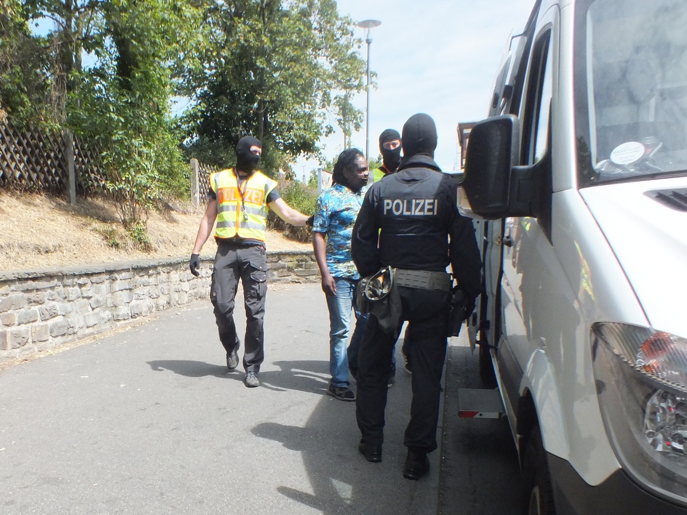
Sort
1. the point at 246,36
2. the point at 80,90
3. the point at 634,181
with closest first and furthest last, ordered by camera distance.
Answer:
1. the point at 634,181
2. the point at 80,90
3. the point at 246,36

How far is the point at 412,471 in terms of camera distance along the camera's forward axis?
349cm

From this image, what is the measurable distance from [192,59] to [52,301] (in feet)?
23.6

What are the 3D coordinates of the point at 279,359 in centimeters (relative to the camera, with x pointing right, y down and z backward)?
(-63, 99, -633)

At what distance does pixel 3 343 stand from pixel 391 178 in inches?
162

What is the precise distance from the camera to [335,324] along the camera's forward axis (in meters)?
4.84

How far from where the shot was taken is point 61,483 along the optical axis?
11.0 feet

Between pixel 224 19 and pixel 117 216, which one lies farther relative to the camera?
pixel 224 19

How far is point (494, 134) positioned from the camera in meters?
2.21

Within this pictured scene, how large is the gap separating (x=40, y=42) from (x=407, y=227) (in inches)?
369

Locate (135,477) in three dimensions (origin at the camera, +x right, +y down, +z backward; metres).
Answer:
(-1.10, 1.16, -3.43)

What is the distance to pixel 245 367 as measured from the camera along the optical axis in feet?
17.4

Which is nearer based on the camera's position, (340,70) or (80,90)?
(80,90)

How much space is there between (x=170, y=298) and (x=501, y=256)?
255 inches

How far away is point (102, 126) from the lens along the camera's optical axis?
33.2 ft

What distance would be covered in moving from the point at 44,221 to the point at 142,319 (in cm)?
293

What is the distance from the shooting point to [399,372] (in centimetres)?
576

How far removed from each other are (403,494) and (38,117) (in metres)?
9.41

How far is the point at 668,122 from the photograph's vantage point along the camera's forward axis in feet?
6.97

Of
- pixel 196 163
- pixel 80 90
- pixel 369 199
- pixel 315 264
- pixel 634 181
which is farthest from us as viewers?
pixel 196 163

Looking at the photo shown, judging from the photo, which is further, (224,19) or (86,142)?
(224,19)

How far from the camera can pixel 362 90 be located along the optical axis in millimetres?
23438

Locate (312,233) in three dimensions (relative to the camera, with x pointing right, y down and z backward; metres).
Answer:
(-0.23, -0.18, -4.91)
